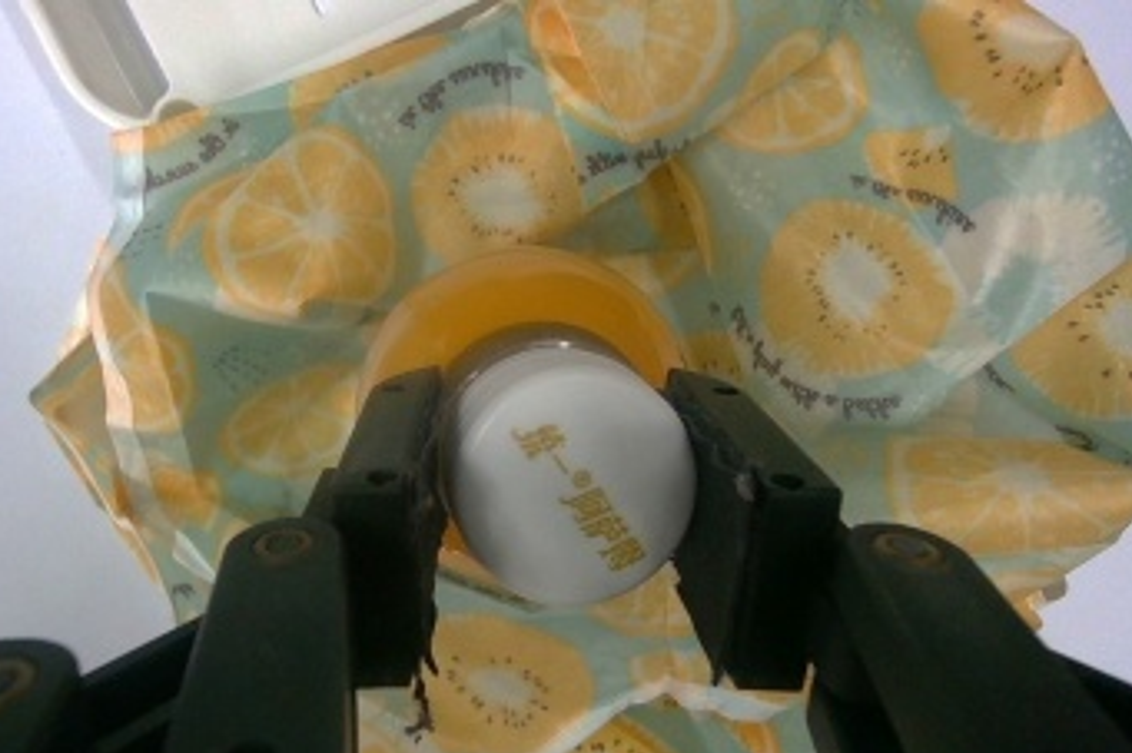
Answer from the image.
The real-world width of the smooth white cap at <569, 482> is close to thirty-one millimetres.
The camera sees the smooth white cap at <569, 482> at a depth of eighty-eight millimetres.
